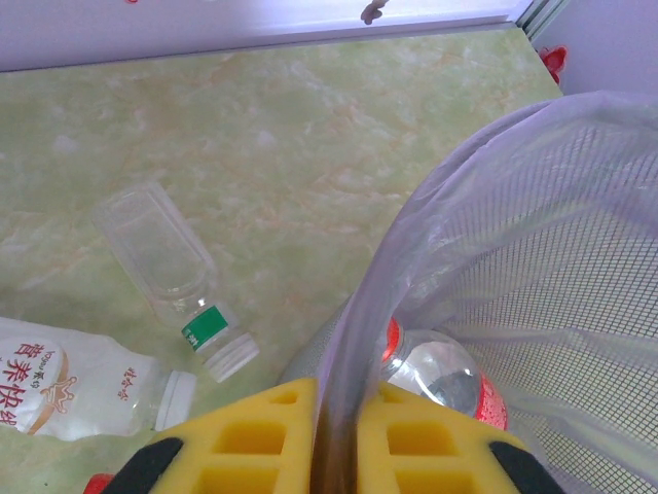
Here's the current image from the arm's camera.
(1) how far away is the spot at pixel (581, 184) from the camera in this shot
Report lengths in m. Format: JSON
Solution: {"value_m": 0.169}
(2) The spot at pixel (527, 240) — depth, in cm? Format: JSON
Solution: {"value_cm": 20.3}
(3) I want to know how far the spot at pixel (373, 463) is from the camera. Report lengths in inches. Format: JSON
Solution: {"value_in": 2.3}
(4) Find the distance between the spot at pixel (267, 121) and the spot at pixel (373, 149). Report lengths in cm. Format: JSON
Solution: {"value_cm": 12.1}
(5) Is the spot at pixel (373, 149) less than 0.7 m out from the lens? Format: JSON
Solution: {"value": true}
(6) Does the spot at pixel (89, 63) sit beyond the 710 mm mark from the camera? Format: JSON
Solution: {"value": false}
